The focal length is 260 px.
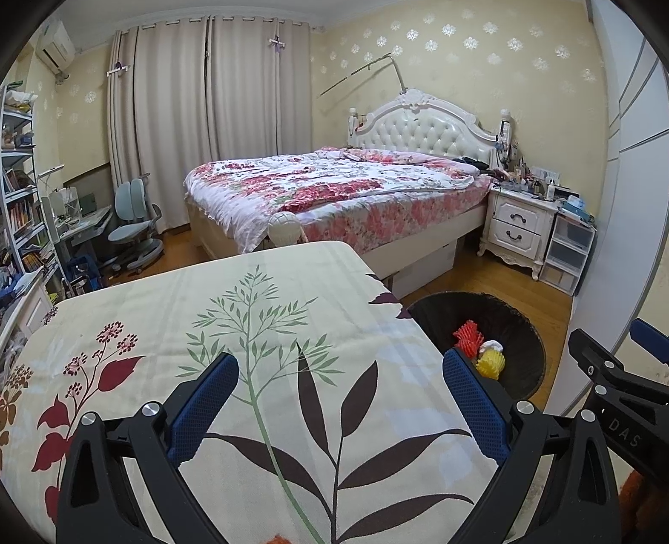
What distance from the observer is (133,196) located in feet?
6.005

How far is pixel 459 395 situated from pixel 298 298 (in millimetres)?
296

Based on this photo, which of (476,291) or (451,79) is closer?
(476,291)

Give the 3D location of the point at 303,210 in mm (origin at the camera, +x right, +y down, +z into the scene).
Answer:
(-97, -191, 797)

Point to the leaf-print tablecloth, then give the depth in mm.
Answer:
[259,318], 329 mm

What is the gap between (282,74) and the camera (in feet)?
8.312

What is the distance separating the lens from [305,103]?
291.4 centimetres

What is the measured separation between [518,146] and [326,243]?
2.114 m

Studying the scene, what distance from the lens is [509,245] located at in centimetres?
158.6

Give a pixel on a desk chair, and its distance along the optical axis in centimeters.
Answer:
[131,224], 186.4 centimeters

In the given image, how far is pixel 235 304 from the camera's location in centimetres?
35.5

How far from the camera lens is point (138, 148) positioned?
74.86 inches

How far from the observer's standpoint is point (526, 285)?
1.464 m

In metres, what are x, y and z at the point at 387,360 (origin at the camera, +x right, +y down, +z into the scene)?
(0.057, 0.095, 0.267)

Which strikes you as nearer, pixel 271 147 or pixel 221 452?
pixel 221 452

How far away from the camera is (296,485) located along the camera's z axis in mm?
149

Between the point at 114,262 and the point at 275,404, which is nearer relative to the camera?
the point at 275,404

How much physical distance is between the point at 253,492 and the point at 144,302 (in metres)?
0.367

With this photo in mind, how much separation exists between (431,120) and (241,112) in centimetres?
206.0
